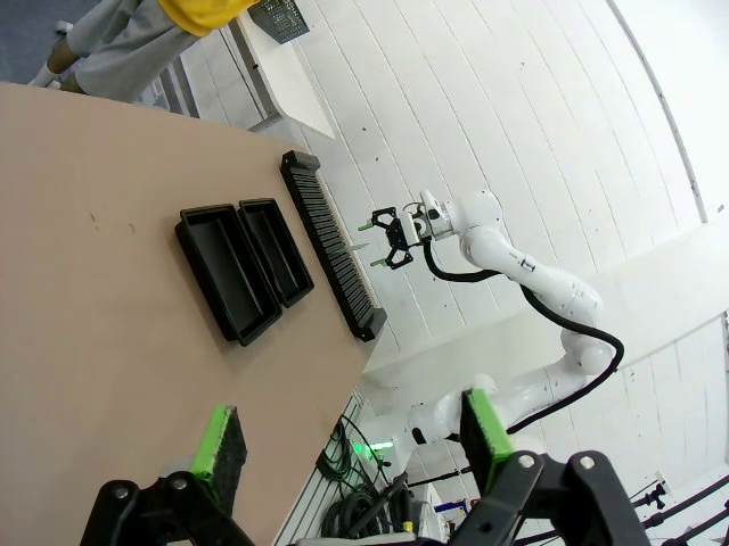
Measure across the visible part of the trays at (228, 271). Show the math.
True span ≈ 19.1 cm
Edge pixels: (199, 208), (258, 336)
Apparent span = √((258 − 199)² + (336 − 208)²) = 141 px
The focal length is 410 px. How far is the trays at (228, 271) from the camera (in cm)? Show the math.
Distance from the camera = focal length × true span / apparent span = 410 × 19.1 / 141 = 55.5 cm
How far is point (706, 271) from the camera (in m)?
1.610
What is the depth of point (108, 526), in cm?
7.2
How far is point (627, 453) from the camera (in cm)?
192.6
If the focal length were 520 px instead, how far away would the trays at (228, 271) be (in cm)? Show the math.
Distance from the camera = focal length × true span / apparent span = 520 × 19.1 / 141 = 70.4 cm
